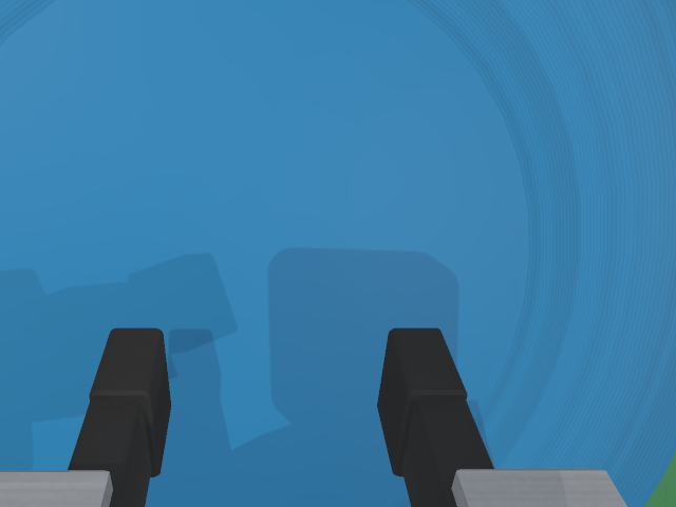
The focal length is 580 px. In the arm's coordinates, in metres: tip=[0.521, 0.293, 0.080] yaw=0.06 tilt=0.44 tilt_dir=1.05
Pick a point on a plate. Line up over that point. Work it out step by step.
Plate: pixel (255, 233)
Where the gripper would land: (232, 310)
Error right in the picture ≈ 0.005 m
Error up in the picture ≈ 0.017 m
Picture right, in the arm's axes = (cos(yaw), sin(yaw)) = (cos(0.06), sin(0.06)) = (0.998, 0.060)
Picture up, in the arm's axes = (-sin(yaw), cos(yaw)) = (-0.060, 0.998)
Move = error right × picture right + error up × picture up = 0.005 × (0.998, 0.060) + 0.017 × (-0.060, 0.998) = (0.004, 0.017) m
Goal = tip + move = (0.521, 0.293) + (0.004, 0.017) = (0.525, 0.310) m
Distance to move = √(0.004² + 0.017²) = 0.017 m
Lined up already (within 0.02 m)? 0.017 < 0.02, so yes
